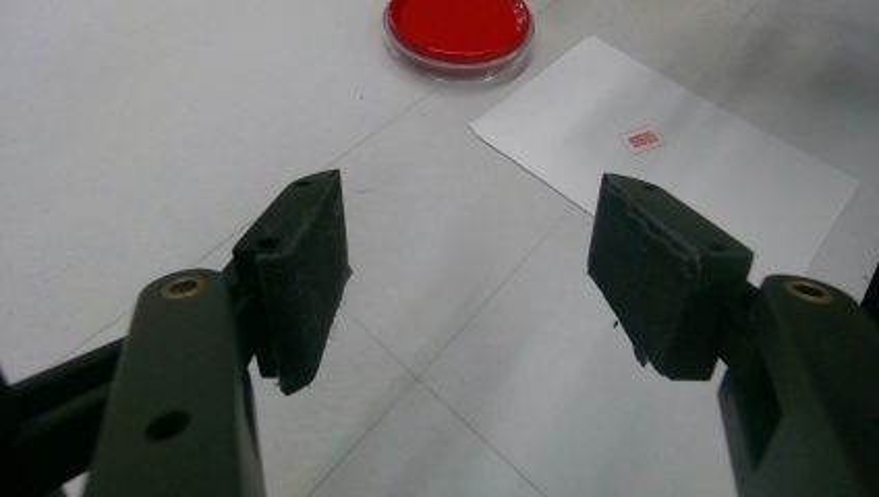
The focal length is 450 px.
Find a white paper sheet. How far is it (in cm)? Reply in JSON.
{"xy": [664, 133], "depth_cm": 21.8}
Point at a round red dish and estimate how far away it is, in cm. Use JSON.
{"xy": [459, 25], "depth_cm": 23.4}
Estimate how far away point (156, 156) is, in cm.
19.7
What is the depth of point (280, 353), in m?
0.082
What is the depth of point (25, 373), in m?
0.147
